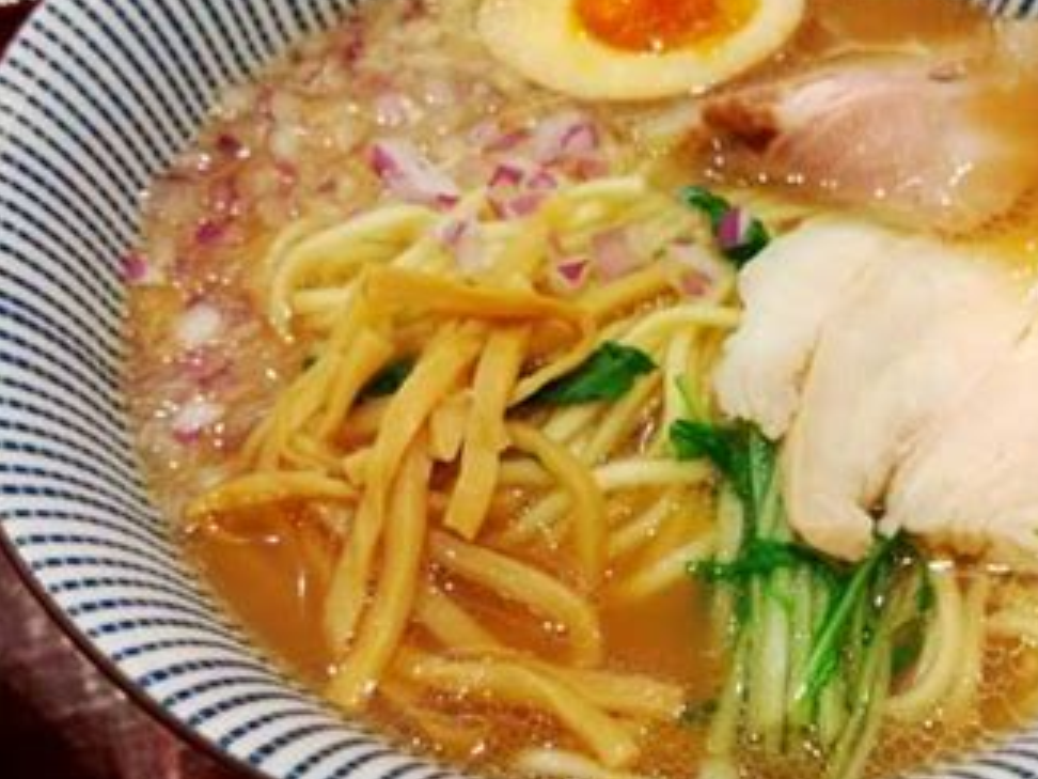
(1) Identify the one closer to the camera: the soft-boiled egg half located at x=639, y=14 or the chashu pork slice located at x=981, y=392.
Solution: chashu pork slice
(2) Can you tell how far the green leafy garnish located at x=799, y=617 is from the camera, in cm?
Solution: 35
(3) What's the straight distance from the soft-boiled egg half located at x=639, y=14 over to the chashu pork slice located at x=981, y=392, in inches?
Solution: 4
